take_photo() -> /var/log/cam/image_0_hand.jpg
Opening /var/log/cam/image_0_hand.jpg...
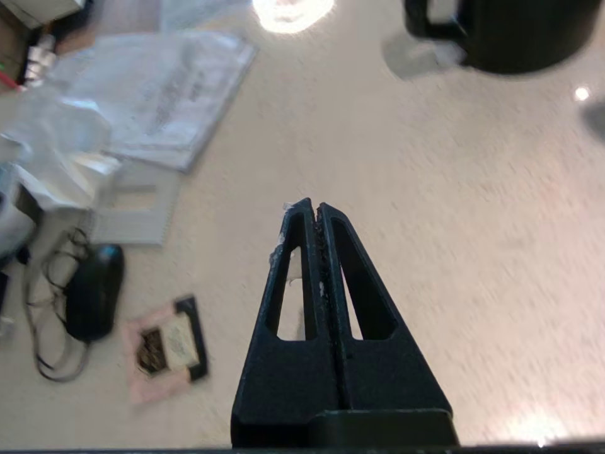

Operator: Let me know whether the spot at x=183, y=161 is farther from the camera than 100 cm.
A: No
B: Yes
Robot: A
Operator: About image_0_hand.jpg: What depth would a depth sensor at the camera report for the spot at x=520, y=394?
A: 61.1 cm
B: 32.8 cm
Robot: B
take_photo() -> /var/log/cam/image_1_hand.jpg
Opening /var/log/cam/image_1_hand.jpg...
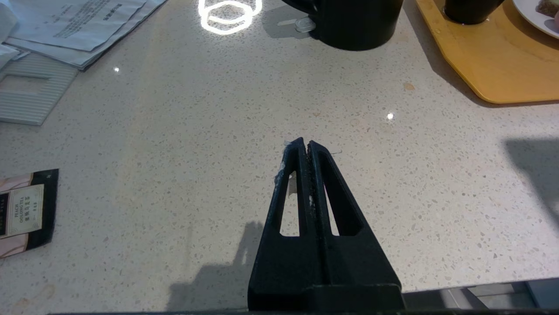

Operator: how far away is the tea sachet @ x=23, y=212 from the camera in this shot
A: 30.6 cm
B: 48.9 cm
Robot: A
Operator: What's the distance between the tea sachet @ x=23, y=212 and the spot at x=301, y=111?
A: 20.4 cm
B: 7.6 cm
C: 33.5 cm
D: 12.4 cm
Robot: C
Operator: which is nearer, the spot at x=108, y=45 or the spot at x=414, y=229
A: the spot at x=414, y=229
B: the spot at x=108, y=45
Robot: A
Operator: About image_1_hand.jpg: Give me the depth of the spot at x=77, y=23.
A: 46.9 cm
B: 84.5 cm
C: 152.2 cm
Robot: A
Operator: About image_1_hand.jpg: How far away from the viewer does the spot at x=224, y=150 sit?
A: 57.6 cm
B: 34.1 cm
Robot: B
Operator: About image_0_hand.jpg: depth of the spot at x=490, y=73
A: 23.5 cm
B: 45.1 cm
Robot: B
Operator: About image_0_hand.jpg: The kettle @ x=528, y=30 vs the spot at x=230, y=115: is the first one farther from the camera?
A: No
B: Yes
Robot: A
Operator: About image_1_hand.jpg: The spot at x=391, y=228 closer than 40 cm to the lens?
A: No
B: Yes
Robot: B
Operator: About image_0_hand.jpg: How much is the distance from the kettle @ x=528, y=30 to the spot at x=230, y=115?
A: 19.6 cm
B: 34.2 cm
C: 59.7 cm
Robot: B
